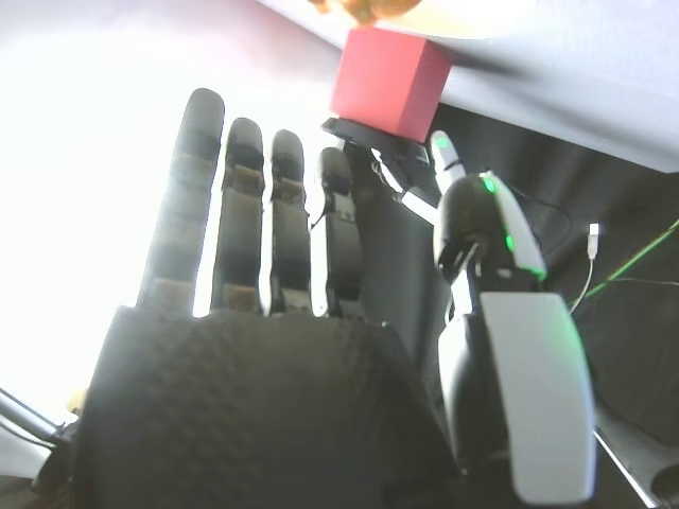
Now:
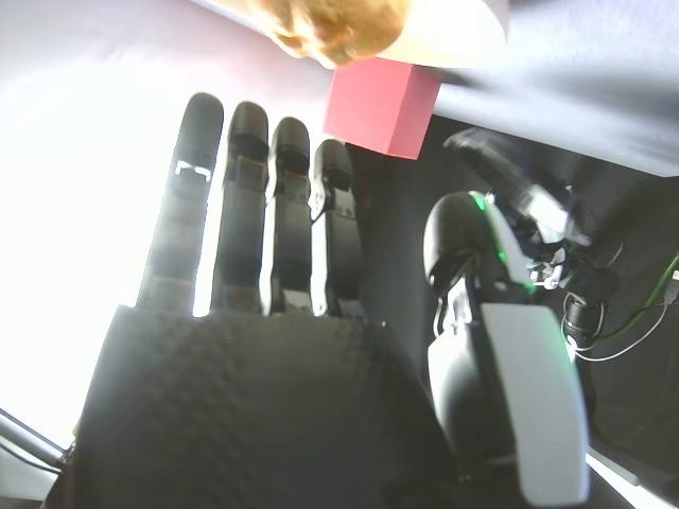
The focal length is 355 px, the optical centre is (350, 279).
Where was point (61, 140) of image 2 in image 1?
[58, 109]
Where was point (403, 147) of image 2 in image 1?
[411, 128]
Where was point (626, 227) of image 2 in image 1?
[626, 223]
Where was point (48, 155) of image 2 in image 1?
[45, 124]
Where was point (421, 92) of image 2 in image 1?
[431, 73]
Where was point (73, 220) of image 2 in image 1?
[70, 192]
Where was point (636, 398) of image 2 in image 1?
[626, 392]
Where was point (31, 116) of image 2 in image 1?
[28, 82]
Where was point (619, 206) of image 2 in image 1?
[620, 201]
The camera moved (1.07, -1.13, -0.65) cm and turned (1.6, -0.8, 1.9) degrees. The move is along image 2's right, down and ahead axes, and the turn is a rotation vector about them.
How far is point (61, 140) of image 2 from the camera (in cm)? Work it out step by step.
Same point in image 1: (58, 109)
Lens distortion: too large to triangulate
Depth ≈ 57.3 cm
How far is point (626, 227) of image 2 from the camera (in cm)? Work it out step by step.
Same point in image 1: (626, 223)
Lens distortion: too large to triangulate
Depth ≈ 102.1 cm
